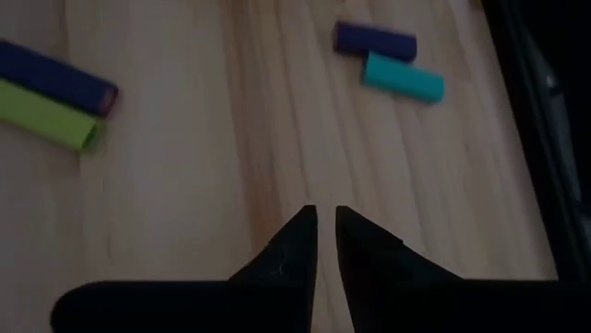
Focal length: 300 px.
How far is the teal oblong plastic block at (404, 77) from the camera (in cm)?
25.9
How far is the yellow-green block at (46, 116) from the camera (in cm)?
19.5
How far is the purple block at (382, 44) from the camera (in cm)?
27.2
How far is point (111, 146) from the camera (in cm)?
21.5
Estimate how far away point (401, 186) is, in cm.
25.8
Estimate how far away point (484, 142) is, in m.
0.284
